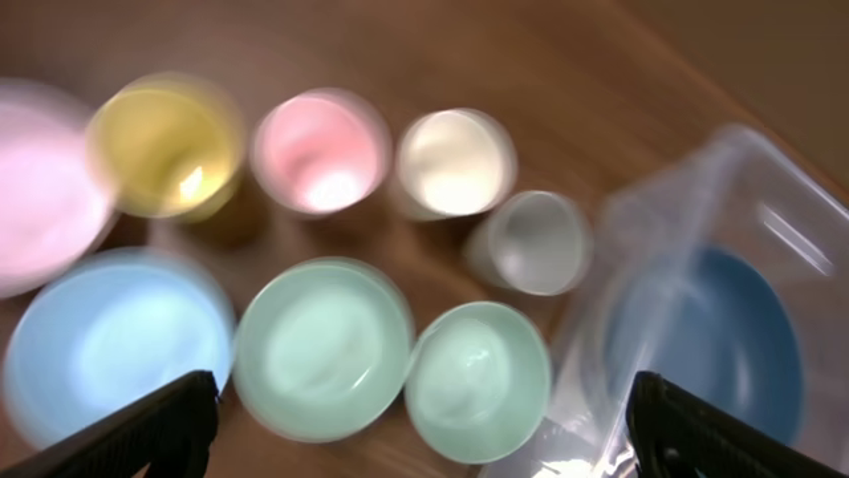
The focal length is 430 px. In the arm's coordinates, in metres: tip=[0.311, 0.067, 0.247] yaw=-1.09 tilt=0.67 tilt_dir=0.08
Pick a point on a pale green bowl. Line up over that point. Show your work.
Pale green bowl: pixel (325, 327)
Spot straight below the gripper: (327, 331)
Gap right in the picture ≈ -0.002 m
Gap up in the picture ≈ 0.003 m
Picture right, in the arm's axes = (cos(yaw), sin(yaw)) = (cos(-1.09), sin(-1.09)) = (0.462, -0.887)
Picture up, in the arm's axes = (-sin(yaw), cos(yaw)) = (0.887, 0.462)
Move = gap right * picture right + gap up * picture up = -0.002 * (0.462, -0.887) + 0.003 * (0.887, 0.462) = (0.002, 0.003) m
Goal = tip + move = (0.311, 0.067) + (0.002, 0.003) = (0.313, 0.070) m
Distance to move = sqrt(0.002^2 + 0.003^2) = 0.004 m
Lined up before moving (within 0.02 m)? 0.004 < 0.02, so yes
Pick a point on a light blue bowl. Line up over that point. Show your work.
Light blue bowl: pixel (128, 324)
Spot straight below the gripper: (327, 331)
Gap right in the picture ≈ -0.139 m
Gap up in the picture ≈ 0.005 m
Picture right, in the arm's axes = (cos(yaw), sin(yaw)) = (cos(-1.09), sin(-1.09)) = (0.462, -0.887)
Picture up, in the arm's axes = (-sin(yaw), cos(yaw)) = (0.887, 0.462)
Move = gap right * picture right + gap up * picture up = -0.139 * (0.462, -0.887) + 0.005 * (0.887, 0.462) = (-0.060, 0.126) m
Goal = tip + move = (0.311, 0.067) + (-0.060, 0.126) = (0.251, 0.193) m
Distance to move = sqrt((-0.060)^2 + 0.126^2) = 0.140 m
Lined up before moving (within 0.02 m)? 0.140 >= 0.02, so no
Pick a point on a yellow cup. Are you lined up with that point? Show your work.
Yellow cup: pixel (166, 137)
Spot straight below the gripper: (327, 331)
Gap right in the picture ≈ -0.120 m
Gap up in the picture ≈ 0.136 m
Picture right, in the arm's axes = (cos(yaw), sin(yaw)) = (cos(-1.09), sin(-1.09)) = (0.462, -0.887)
Picture up, in the arm's axes = (-sin(yaw), cos(yaw)) = (0.887, 0.462)
Move = gap right * picture right + gap up * picture up = -0.120 * (0.462, -0.887) + 0.136 * (0.887, 0.462) = (0.065, 0.169) m
Goal = tip + move = (0.311, 0.067) + (0.065, 0.169) = (0.376, 0.236) m
Distance to move = sqrt(0.065^2 + 0.169^2) = 0.181 m
Lined up (within 0.02 m)? 0.181 >= 0.02, so no
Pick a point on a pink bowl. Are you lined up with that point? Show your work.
Pink bowl: pixel (320, 141)
Spot straight below the gripper: (327, 331)
Gap right in the picture ≈ -0.014 m
Gap up in the picture ≈ 0.144 m
Picture right, in the arm's axes = (cos(yaw), sin(yaw)) = (cos(-1.09), sin(-1.09)) = (0.462, -0.887)
Picture up, in the arm's axes = (-sin(yaw), cos(yaw)) = (0.887, 0.462)
Move = gap right * picture right + gap up * picture up = -0.014 * (0.462, -0.887) + 0.144 * (0.887, 0.462) = (0.121, 0.079) m
Goal = tip + move = (0.311, 0.067) + (0.121, 0.079) = (0.432, 0.146) m
Distance to move = sqrt(0.121^2 + 0.079^2) = 0.145 m
Lined up (within 0.02 m)? 0.145 >= 0.02, so no
